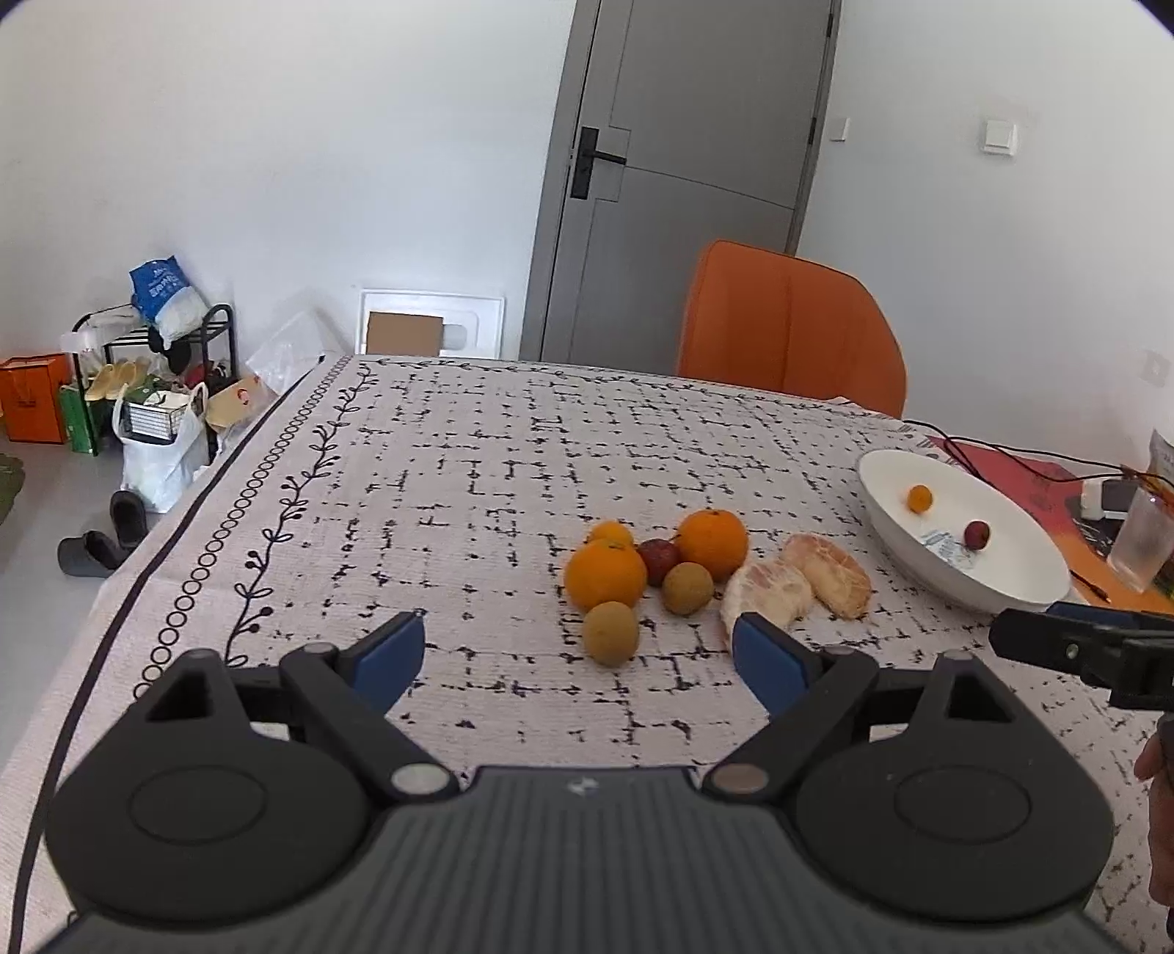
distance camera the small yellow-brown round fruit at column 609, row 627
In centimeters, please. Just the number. 23.1
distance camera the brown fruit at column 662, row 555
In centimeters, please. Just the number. 28.2
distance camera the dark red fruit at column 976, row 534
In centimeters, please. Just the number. 35.7
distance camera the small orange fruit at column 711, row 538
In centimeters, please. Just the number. 28.6
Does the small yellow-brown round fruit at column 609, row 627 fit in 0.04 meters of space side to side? Yes
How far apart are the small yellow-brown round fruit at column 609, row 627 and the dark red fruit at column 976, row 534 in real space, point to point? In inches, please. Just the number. 13.1
